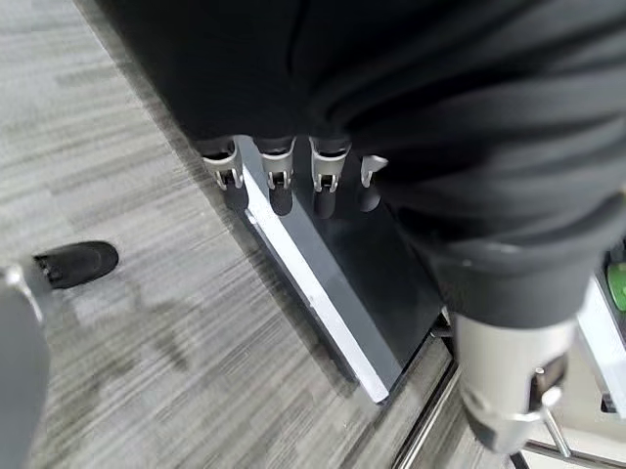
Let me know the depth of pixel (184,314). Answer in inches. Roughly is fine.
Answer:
Pixel (184,314) sits about 23 in away.
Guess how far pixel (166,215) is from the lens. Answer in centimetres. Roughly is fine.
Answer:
It's roughly 61 cm from the lens.
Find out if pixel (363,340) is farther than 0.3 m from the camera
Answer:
yes
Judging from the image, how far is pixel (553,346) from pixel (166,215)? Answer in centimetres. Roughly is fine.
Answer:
~66 cm
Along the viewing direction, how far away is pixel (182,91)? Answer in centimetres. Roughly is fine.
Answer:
Depth: 8 cm.
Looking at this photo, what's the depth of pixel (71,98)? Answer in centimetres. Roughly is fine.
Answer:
Approximately 56 cm.
